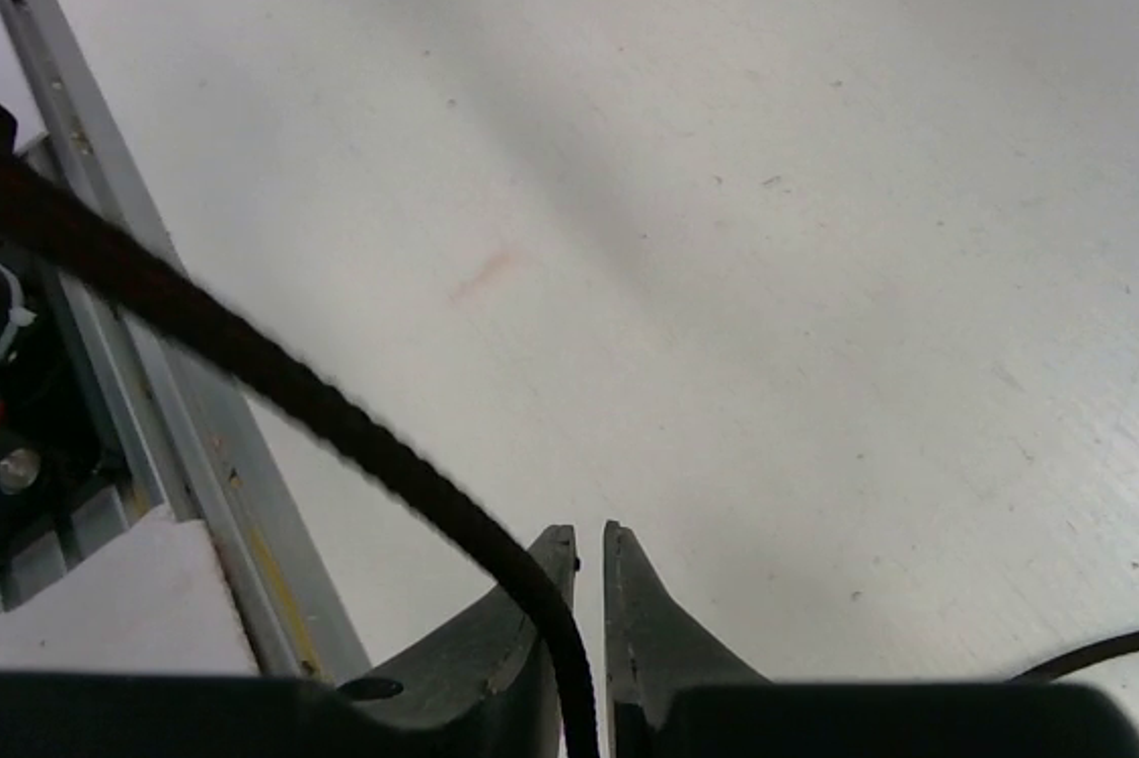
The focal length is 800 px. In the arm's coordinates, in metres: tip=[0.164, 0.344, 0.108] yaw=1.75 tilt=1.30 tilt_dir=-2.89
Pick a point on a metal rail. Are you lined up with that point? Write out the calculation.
Metal rail: pixel (155, 369)
Spot straight below the gripper: (678, 636)
Error right in the image ≈ -0.228 m
Error up in the image ≈ 0.125 m
Image right, in the arm's axes = (cos(yaw), sin(yaw)) = (cos(1.75), sin(1.75)) = (-0.178, 0.984)
Image up, in the arm's axes = (-sin(yaw), cos(yaw)) = (-0.984, -0.178)
Move = error right × image right + error up × image up = -0.228 × (-0.178, 0.984) + 0.125 × (-0.984, -0.178) = (-0.082, -0.247) m
New position = tip + move = (0.164, 0.344) + (-0.082, -0.247) = (0.082, 0.097) m
Distance to move = √((-0.082)² + (-0.247)²) = 0.260 m
Lined up (within 0.02 m)? 0.260 ≥ 0.02, so no
